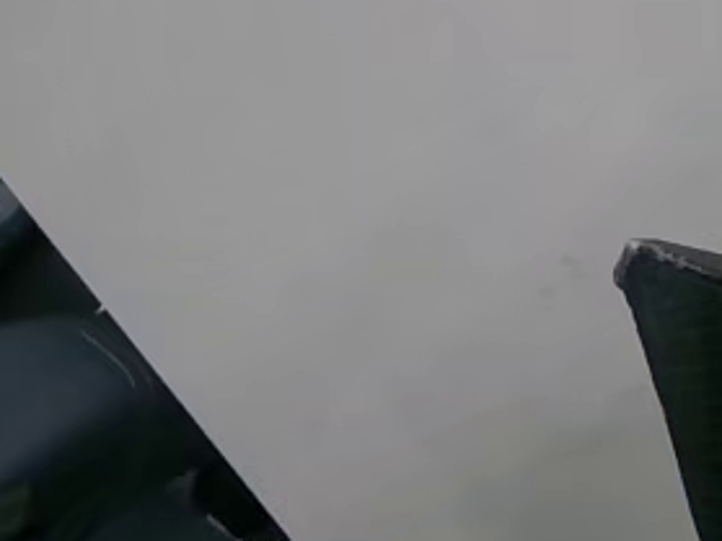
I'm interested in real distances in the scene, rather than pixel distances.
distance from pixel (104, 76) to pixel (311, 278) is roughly 0.083 m
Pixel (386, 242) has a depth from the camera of 0.198 m.
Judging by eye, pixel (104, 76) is 0.242 m from the camera.
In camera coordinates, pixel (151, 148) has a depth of 0.229 m.
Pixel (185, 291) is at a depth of 0.210 m.
